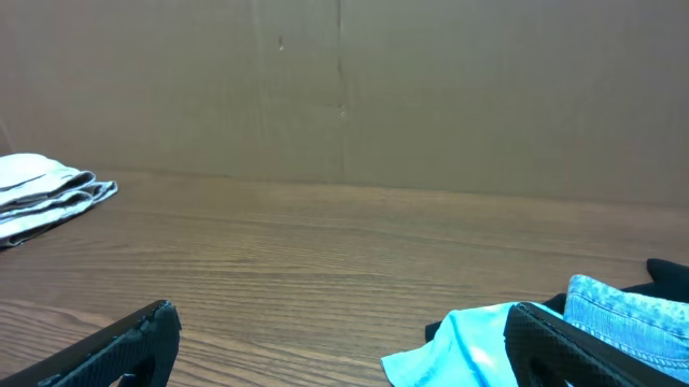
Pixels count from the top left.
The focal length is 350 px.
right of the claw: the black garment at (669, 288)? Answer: yes
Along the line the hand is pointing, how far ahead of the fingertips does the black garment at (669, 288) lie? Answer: roughly 22.0 cm
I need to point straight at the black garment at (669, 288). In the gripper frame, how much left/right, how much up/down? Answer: right 34.2 cm, then down 17.2 cm
